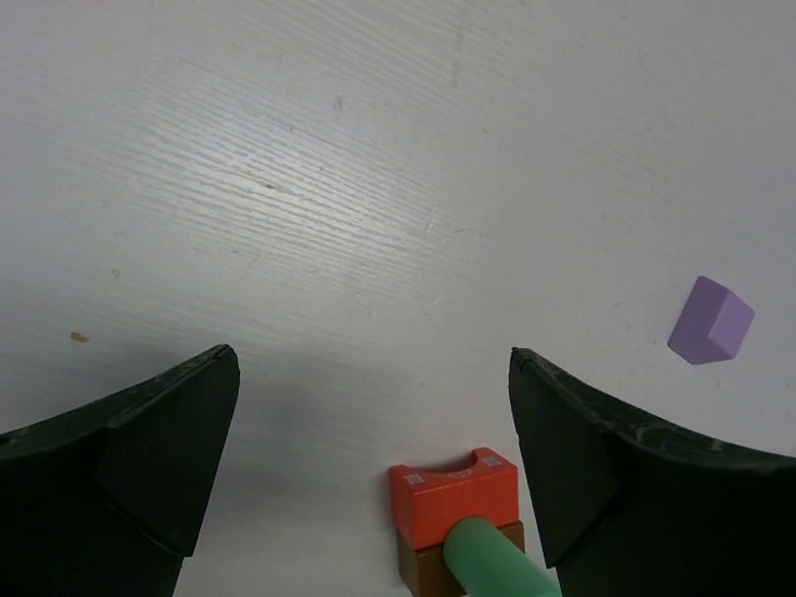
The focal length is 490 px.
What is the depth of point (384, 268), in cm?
24.2
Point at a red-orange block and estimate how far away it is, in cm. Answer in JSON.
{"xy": [429, 500], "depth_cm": 22.7}
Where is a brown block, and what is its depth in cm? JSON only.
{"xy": [427, 575], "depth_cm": 23.0}
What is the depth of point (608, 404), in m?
0.10
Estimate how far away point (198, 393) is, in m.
0.12
